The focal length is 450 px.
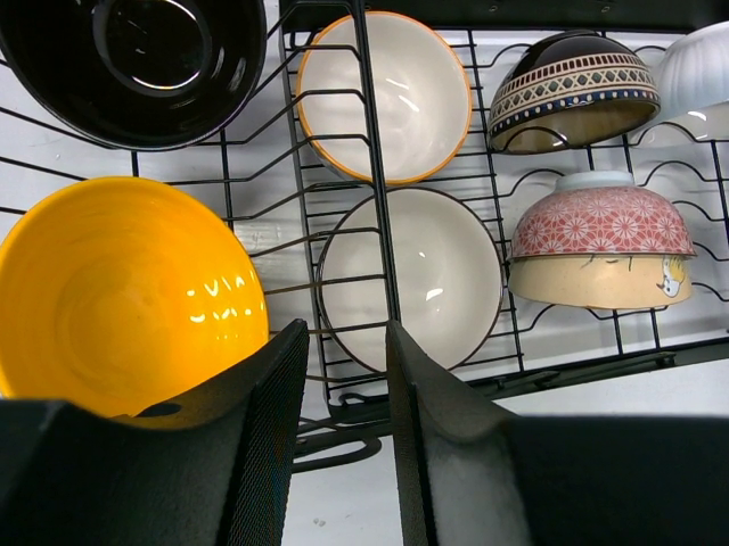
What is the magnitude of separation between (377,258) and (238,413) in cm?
19.5

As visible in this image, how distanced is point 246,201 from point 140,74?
11.4 cm

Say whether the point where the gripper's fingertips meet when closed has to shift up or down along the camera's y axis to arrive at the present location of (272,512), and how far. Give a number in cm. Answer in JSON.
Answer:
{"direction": "down", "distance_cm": 3.6}

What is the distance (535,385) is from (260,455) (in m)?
0.26

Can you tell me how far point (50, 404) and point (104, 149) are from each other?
33.9 cm

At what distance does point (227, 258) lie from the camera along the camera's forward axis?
0.775 ft

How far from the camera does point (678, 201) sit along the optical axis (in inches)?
15.26

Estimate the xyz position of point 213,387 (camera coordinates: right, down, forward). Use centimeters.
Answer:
(-3.0, 2.2, 8.9)

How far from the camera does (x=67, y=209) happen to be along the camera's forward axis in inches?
6.86

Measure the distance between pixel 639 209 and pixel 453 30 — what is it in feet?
0.67

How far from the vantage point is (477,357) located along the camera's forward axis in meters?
0.36

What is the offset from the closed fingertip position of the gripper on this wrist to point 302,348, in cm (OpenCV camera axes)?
(-1.3, 0.5, -0.9)

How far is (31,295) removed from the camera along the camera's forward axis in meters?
0.16

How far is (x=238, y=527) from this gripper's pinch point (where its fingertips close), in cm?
7.8

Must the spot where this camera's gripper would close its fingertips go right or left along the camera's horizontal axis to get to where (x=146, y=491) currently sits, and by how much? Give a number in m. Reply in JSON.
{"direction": "left", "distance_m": 0.019}

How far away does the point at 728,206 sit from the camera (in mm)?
411

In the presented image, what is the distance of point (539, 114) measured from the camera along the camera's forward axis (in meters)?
0.28

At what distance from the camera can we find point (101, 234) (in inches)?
7.74

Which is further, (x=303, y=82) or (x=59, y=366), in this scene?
(x=303, y=82)

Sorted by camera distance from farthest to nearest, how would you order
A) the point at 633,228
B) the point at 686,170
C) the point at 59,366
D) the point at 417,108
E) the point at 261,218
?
the point at 686,170, the point at 261,218, the point at 417,108, the point at 633,228, the point at 59,366

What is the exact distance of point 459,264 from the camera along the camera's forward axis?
0.959 feet

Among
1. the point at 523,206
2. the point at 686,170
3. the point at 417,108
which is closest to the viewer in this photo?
the point at 417,108

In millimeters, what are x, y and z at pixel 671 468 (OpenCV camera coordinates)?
(22, 14, 31)

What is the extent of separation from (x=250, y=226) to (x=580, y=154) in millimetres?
288

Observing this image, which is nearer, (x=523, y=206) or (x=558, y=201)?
(x=558, y=201)

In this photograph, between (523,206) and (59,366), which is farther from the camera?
(523,206)

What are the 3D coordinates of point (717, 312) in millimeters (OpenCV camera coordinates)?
(325, 33, 404)
